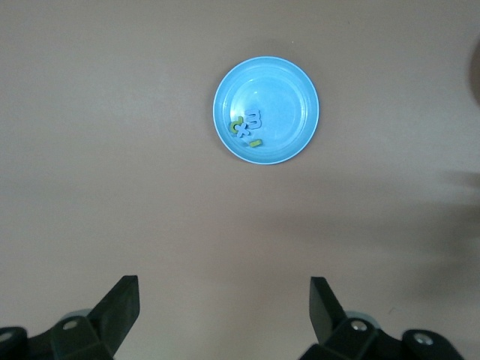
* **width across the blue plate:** 20.1 centimetres
